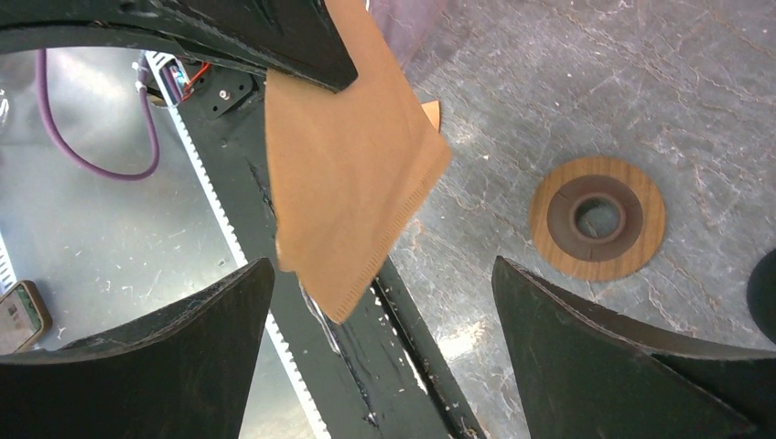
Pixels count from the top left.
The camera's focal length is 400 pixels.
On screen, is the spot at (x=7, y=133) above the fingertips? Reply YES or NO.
YES
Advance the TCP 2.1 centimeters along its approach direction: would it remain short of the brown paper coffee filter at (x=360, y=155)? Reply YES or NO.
YES
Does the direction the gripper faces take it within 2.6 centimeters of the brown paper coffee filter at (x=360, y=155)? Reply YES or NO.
YES
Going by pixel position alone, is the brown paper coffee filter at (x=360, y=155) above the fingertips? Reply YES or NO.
YES
